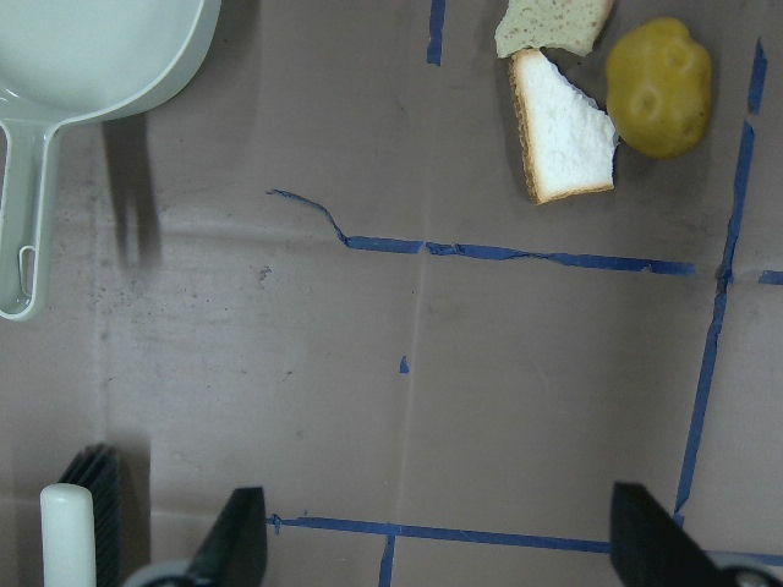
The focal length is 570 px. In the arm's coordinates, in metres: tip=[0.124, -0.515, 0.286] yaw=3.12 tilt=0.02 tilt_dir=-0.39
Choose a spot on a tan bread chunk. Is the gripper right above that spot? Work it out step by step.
Tan bread chunk: pixel (569, 25)
Going straight down, the gripper lands at: (417, 328)
Offset right in the picture ≈ 0.110 m
Offset up in the picture ≈ 0.218 m
Picture right, in the arm's axes = (cos(yaw), sin(yaw)) = (cos(3.12), sin(3.12)) = (-1.000, 0.022)
Picture up, in the arm's axes = (-sin(yaw), cos(yaw)) = (-0.022, -1.000)
Move = offset right × picture right + offset up × picture up = 0.110 × (-1.000, 0.022) + 0.218 × (-0.022, -1.000) = (-0.115, -0.216) m
New position = tip + move = (0.124, -0.515) + (-0.115, -0.216) = (0.009, -0.731) m
Distance to move = √((-0.115)² + (-0.216)²) = 0.245 m
Lined up (within 0.02 m)? 0.245 ≥ 0.02, so no
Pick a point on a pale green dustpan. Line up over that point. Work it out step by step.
Pale green dustpan: pixel (82, 61)
Going straight down, the gripper lands at: (417, 328)
Offset right in the picture ≈ -0.245 m
Offset up in the picture ≈ 0.206 m
Picture right, in the arm's axes = (cos(yaw), sin(yaw)) = (cos(3.12), sin(3.12)) = (-1.000, 0.022)
Picture up, in the arm's axes = (-sin(yaw), cos(yaw)) = (-0.022, -1.000)
Move = offset right × picture right + offset up × picture up = -0.245 × (-1.000, 0.022) + 0.206 × (-0.022, -1.000) = (0.240, -0.211) m
New position = tip + move = (0.124, -0.515) + (0.240, -0.211) = (0.364, -0.726) m
Distance to move = √(0.240² + (-0.211)²) = 0.320 m
Lined up before the move (within 0.02 m)? 0.320 ≥ 0.02, so no
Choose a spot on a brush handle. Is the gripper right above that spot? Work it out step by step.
Brush handle: pixel (66, 504)
Going straight down, the gripper lands at: (417, 328)
Offset right in the picture ≈ -0.261 m
Offset up in the picture ≈ -0.121 m
Picture right, in the arm's axes = (cos(yaw), sin(yaw)) = (cos(3.12), sin(3.12)) = (-1.000, 0.022)
Picture up, in the arm's axes = (-sin(yaw), cos(yaw)) = (-0.022, -1.000)
Move = offset right × picture right + offset up × picture up = -0.261 × (-1.000, 0.022) + (-0.121) × (-0.022, -1.000) = (0.264, 0.115) m
New position = tip + move = (0.124, -0.515) + (0.264, 0.115) = (0.388, -0.400) m
Distance to move = √(0.264² + 0.115²) = 0.288 m
Lined up (within 0.02 m)? 0.288 ≥ 0.02, so no
